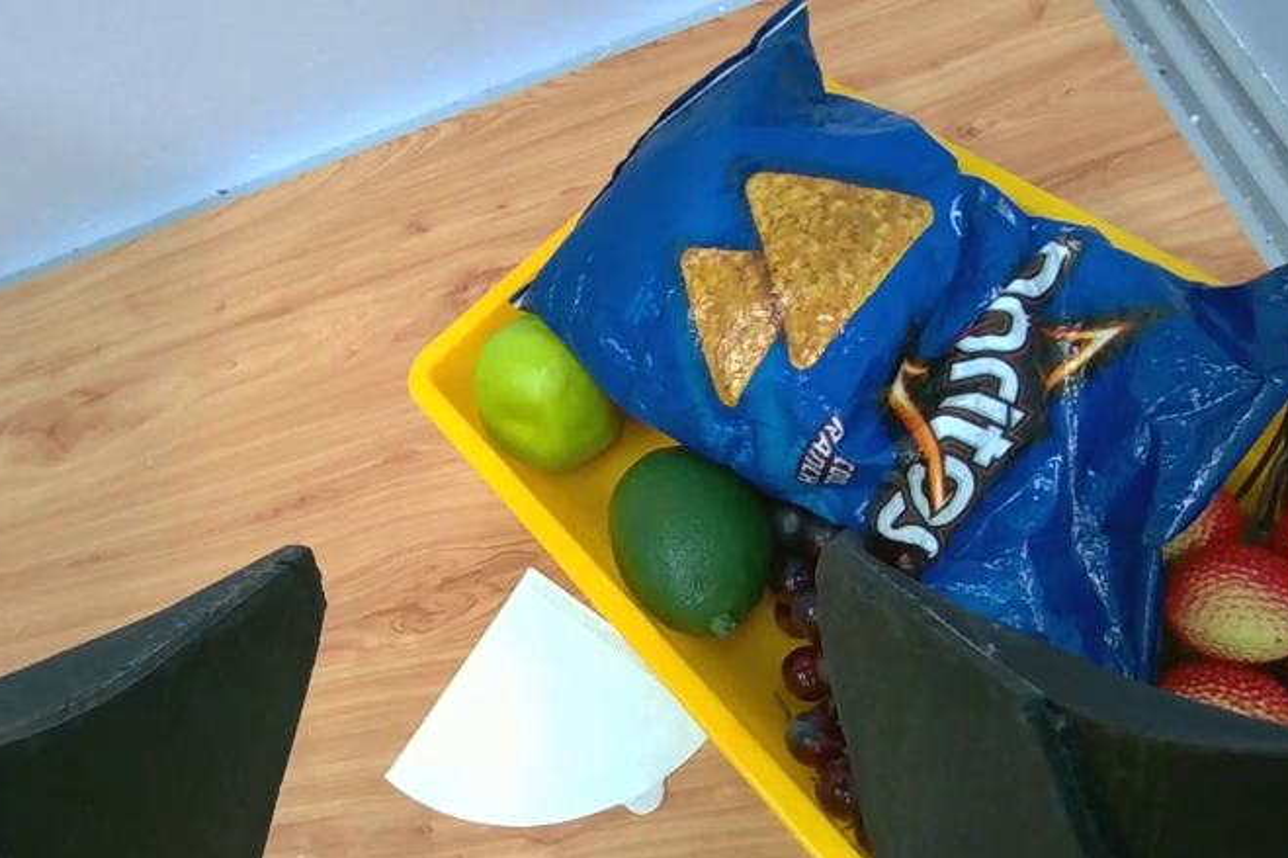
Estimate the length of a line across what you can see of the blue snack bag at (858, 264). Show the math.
Actual size ≈ 23.6 cm
Edge pixels: (636, 145), (1232, 466)
Size in pixels = sqrt((1232 - 636)^2 + (466 - 145)^2) = 677 px
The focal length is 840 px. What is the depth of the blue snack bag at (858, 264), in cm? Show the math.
Depth = focal length * actual size / size in pixels = 840 * 23.6 / 677 = 29.3 cm
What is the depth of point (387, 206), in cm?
55.1
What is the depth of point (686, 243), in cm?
31.3
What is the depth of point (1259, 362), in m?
0.248
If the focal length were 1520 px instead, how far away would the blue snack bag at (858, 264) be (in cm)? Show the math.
Depth = focal length * actual size / size in pixels = 1520 * 23.6 / 677 = 53.0 cm
